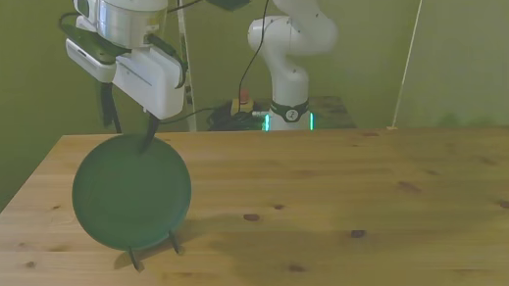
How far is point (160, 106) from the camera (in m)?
0.491
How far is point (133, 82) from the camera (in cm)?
51.1
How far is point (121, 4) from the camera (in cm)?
44.0
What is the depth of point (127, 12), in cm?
44.5
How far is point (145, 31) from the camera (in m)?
0.468
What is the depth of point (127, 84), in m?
0.523
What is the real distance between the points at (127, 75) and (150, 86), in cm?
4.9
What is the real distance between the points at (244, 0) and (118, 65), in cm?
19.0
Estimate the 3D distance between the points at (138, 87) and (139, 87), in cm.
0.2
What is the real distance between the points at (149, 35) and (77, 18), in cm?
13.1
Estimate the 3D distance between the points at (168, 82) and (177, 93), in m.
0.024
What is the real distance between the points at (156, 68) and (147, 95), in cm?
4.7
